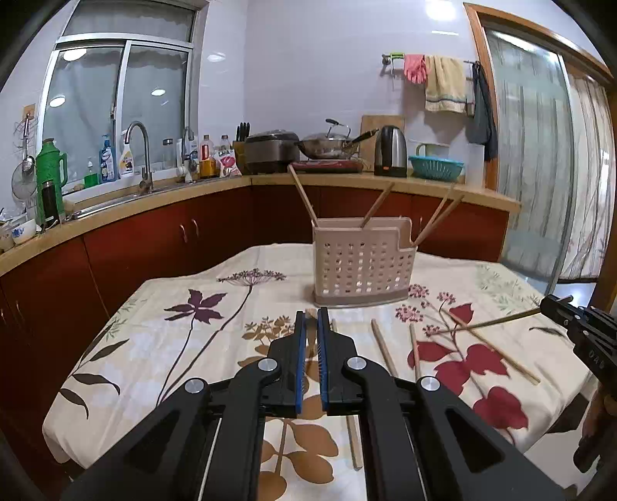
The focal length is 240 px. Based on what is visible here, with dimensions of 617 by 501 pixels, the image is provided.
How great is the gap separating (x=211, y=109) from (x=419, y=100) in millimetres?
1343

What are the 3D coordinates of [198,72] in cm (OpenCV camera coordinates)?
(-76.4, -127.9, 110.0)

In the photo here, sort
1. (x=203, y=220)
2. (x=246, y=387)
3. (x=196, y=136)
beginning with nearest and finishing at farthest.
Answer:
1. (x=246, y=387)
2. (x=203, y=220)
3. (x=196, y=136)

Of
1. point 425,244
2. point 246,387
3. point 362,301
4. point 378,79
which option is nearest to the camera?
point 246,387

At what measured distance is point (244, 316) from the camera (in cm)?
38.9

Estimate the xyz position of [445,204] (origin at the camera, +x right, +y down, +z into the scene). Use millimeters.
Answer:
(467, -188, 699)

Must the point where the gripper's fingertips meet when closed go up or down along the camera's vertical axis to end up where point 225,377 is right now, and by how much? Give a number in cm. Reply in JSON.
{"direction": "down", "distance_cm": 11.9}

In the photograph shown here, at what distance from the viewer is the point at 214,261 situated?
0.935 meters

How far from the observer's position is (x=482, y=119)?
2.605ft

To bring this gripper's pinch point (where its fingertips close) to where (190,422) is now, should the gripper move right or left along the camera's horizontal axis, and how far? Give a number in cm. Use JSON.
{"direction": "left", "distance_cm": 3.1}

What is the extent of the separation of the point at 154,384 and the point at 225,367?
0.109 metres

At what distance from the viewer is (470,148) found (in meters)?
0.835

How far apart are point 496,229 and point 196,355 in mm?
921

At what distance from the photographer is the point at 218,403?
0.060 m

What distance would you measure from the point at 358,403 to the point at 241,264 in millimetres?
613

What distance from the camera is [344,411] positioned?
2.56 inches

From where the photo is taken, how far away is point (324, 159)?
3.460ft

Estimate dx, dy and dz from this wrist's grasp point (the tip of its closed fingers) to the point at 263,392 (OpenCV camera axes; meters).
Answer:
(-0.015, 0.009, -0.063)

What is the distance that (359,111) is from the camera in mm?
1196

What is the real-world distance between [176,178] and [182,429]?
1470 mm

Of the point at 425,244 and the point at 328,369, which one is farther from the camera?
the point at 425,244

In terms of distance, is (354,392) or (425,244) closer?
(354,392)

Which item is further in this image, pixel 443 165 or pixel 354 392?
pixel 443 165

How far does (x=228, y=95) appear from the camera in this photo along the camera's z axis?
1.374 metres

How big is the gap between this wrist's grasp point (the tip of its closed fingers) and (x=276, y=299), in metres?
0.318

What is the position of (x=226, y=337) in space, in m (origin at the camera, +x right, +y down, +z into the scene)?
(-0.130, 0.122, 0.337)

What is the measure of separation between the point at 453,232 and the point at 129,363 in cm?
94.8
